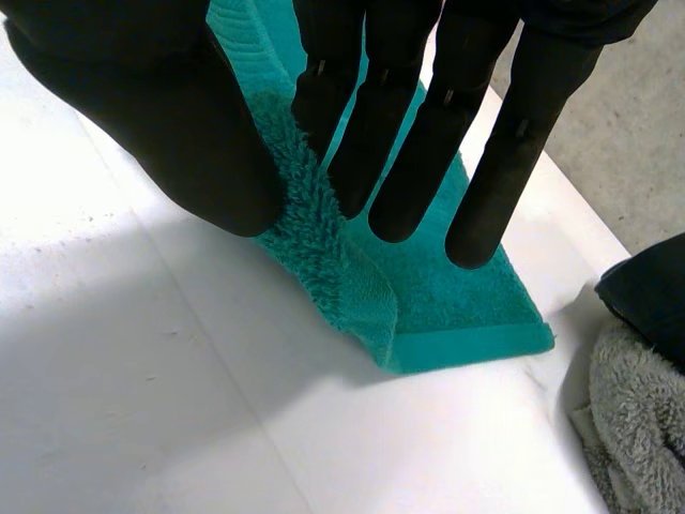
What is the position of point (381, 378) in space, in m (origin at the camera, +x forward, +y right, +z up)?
(0.171, 0.017, -0.051)

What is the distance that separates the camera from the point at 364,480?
5.68 inches

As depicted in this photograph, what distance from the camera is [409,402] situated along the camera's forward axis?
0.173 metres

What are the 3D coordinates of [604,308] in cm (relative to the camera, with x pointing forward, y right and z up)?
(34.6, 22.0, -4.6)

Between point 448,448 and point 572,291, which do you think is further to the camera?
point 572,291

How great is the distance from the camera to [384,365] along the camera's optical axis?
0.173 meters

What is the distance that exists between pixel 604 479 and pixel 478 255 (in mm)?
174

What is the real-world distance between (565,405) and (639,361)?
4.7 centimetres

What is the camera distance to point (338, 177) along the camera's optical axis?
13.9cm

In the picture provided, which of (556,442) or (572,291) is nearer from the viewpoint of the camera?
(556,442)

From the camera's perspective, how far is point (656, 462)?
0.601 ft

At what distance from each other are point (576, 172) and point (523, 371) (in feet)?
1.454

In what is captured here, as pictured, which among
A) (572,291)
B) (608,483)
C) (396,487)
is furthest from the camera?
(572,291)

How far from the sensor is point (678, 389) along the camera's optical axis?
0.615 feet

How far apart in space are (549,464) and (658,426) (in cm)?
5.0

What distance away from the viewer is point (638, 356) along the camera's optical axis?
0.218 m

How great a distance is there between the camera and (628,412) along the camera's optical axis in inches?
7.68

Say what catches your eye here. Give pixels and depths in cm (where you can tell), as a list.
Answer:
- teal towel (450, 311)
- grey cloth (632, 418): 19.3 cm
- desk (161, 407)
